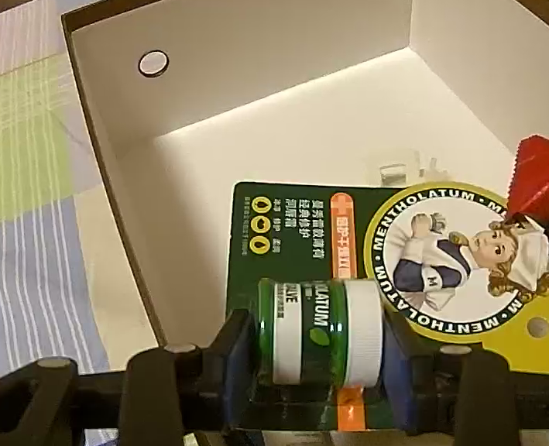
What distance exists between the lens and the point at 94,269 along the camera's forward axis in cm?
34.7

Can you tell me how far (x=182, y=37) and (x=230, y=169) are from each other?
0.304 ft

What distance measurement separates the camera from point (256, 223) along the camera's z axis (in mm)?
199

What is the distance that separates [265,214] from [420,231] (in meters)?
0.05

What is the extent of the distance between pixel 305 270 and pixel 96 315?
0.18 metres

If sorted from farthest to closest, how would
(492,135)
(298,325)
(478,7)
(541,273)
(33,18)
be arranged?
(33,18) > (492,135) > (478,7) > (541,273) > (298,325)

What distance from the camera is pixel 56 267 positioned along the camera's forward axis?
350 mm

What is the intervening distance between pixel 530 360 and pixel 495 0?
0.785ft

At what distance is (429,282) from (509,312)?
0.095 feet

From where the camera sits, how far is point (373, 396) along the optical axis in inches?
6.31

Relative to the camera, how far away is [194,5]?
33.8 cm

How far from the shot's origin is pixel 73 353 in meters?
0.32

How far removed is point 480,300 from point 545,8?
20.2 centimetres

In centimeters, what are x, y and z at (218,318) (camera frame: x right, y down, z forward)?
(-3.1, 5.3, 31.8)

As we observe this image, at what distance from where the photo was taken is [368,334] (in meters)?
0.14

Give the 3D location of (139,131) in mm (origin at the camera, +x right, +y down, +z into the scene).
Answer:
(-95, -63, 393)

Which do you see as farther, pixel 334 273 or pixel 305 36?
pixel 305 36

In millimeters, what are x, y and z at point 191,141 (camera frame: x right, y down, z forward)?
(-58, -57, 400)

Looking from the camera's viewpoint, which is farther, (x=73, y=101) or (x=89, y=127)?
(x=73, y=101)

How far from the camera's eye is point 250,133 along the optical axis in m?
0.40

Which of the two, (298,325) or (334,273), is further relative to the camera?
(334,273)

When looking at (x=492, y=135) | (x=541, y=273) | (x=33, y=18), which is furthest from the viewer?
(x=33, y=18)

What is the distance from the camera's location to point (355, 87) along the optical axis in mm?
418
